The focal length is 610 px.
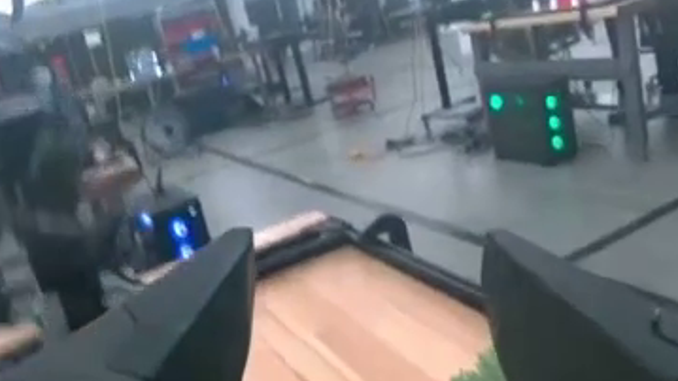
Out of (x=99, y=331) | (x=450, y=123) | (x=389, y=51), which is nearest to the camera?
(x=99, y=331)

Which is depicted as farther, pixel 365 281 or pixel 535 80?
pixel 535 80

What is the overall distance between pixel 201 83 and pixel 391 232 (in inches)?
168.21

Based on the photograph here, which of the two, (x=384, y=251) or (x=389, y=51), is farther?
(x=389, y=51)

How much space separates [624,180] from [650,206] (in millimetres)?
359

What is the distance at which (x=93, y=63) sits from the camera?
443.5cm

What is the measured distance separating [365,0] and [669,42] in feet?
7.53

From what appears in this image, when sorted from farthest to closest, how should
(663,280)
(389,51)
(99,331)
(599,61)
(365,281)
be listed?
(389,51), (599,61), (663,280), (365,281), (99,331)

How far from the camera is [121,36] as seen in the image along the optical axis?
454.5 centimetres

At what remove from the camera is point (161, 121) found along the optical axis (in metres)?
4.78

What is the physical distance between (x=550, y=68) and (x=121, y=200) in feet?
10.52

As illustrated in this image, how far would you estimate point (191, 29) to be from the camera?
4735mm

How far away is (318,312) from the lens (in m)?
0.73

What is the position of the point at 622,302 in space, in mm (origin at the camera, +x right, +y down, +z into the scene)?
(35, 14, 76)

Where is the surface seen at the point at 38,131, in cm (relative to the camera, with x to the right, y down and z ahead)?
(-31.9, -6.3, 63.1)

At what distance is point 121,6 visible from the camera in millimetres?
4512

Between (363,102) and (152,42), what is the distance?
174.8cm

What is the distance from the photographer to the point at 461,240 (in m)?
2.81

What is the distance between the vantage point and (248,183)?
423.2 centimetres

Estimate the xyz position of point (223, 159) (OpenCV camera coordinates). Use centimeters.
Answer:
(-93.9, -25.7, 492.5)

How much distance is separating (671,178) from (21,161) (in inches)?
117.83

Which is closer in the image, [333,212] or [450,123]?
[333,212]

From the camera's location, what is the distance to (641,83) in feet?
10.43
